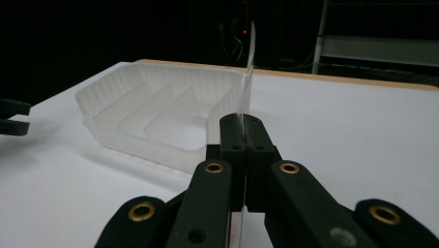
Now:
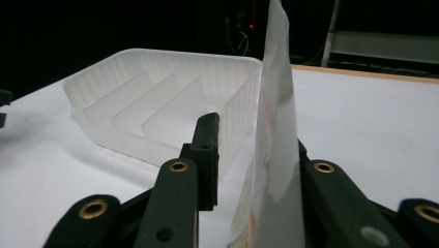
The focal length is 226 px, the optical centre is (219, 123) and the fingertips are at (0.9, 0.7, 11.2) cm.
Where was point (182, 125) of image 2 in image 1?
[178, 128]
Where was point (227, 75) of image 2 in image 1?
[215, 85]
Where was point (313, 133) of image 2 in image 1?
[288, 134]
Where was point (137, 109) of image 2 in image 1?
[139, 115]
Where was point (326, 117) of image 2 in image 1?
[301, 119]
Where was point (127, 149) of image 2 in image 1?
[132, 149]
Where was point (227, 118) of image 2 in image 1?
[212, 122]
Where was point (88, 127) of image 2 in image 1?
[97, 132]
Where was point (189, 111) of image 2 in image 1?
[184, 115]
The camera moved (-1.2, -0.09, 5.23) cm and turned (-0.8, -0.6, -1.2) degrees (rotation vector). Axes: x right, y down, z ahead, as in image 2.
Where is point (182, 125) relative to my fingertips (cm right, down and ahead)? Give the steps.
Same point in image 1: (178, 128)
Lens distortion: small
With the camera's turn undone = (178, 128) rotated by (0.8, 0.6, 1.2) degrees = (180, 124)
Disparity in x = 180 - 182 = -2 px, too small to triangulate
Depth ≈ 30.9 cm
Right of the camera = (x - centre x) * depth / focal length = (182 - 219) * 30.9 / 226 = -5.1 cm
Down from the camera = (y - centre y) * depth / focal length = (125 - 123) * 30.9 / 226 = 0.3 cm
Offset = (right, down, depth) - fingertips = (-5.1, 0.3, 30.9) - (0.9, 0.7, 11.2) = (-6.0, -0.4, 19.7) cm
Would closing now pinch that exact spot? no
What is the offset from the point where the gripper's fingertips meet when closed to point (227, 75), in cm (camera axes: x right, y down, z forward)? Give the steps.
Same point in image 1: (215, 85)
Lens distortion: small
With the camera's turn undone = (215, 85) rotated by (0.8, 0.6, 1.2) degrees = (218, 82)
Disparity in x = 218 - 227 = -9 px, too small to triangulate
Depth ≈ 30.9 cm
Right of the camera = (x - centre x) * depth / focal length = (227 - 219) * 30.9 / 226 = 1.1 cm
Down from the camera = (y - centre y) * depth / focal length = (75 - 123) * 30.9 / 226 = -6.6 cm
Offset = (right, down, depth) - fingertips = (1.1, -6.6, 30.9) - (0.9, 0.7, 11.2) = (0.2, -7.3, 19.7) cm
Would closing now pinch that exact spot? no
